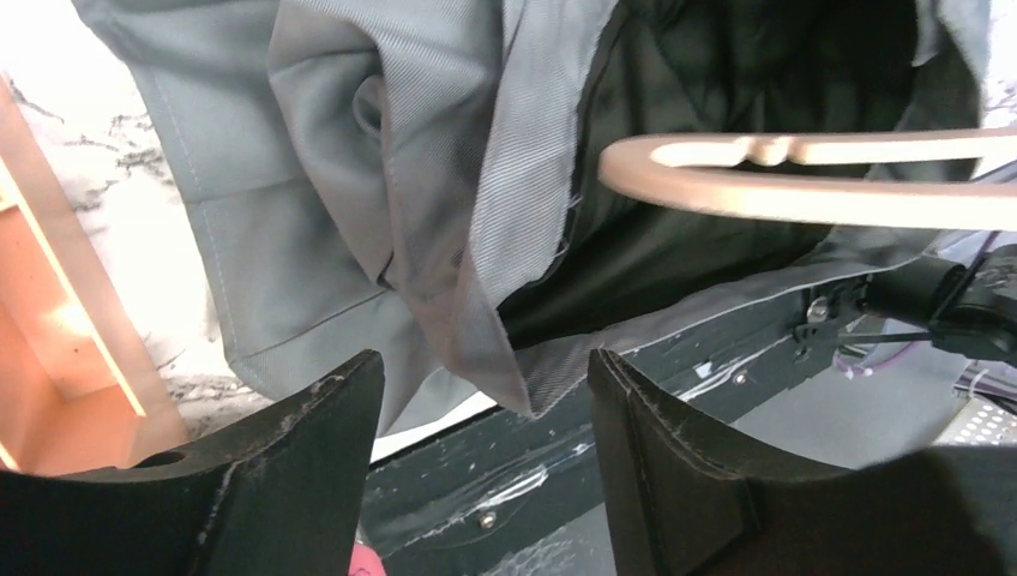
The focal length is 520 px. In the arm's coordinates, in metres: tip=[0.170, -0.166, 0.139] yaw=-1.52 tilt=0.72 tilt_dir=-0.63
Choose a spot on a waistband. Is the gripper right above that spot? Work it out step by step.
Waistband: at (480, 288)
Where the gripper would land: (474, 348)
Gap right in the image ≈ 0.002 m
Gap up in the image ≈ 0.019 m
Image right, in the arm's axes = (cos(yaw), sin(yaw)) = (cos(-1.52), sin(-1.52)) = (0.051, -0.999)
Image up, in the arm's axes = (-sin(yaw), cos(yaw)) = (0.999, 0.051)
Move = gap right * image right + gap up * image up = 0.002 * (0.051, -0.999) + 0.019 * (0.999, 0.051) = (0.019, -0.001) m
Target = tip + move = (0.170, -0.166) + (0.019, -0.001) = (0.189, -0.167) m
Length of the move = sqrt(0.019^2 + (-0.001)^2) = 0.019 m
Lined up (within 0.02 m)? 0.019 < 0.02, so yes
